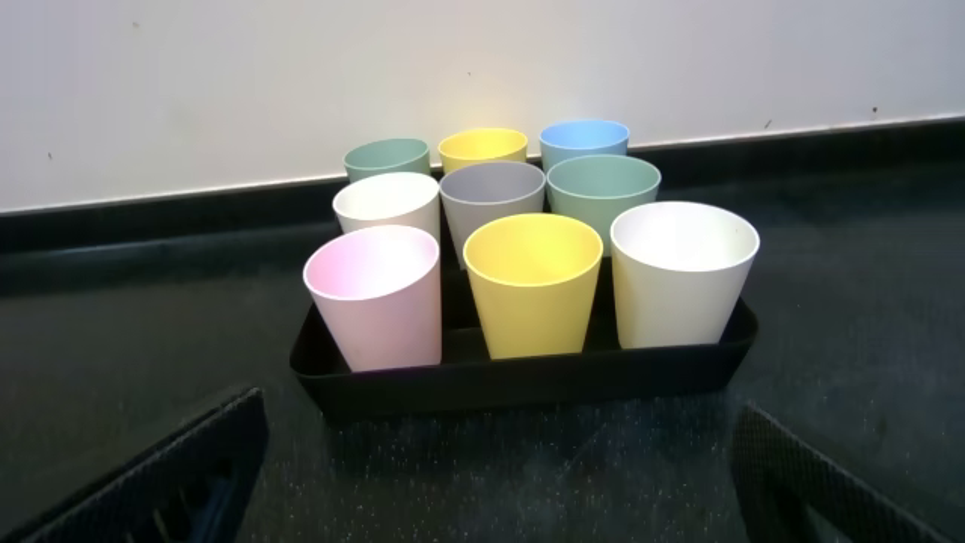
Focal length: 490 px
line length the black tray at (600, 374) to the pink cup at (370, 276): 17.5 cm
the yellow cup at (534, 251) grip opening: 7.7 cm
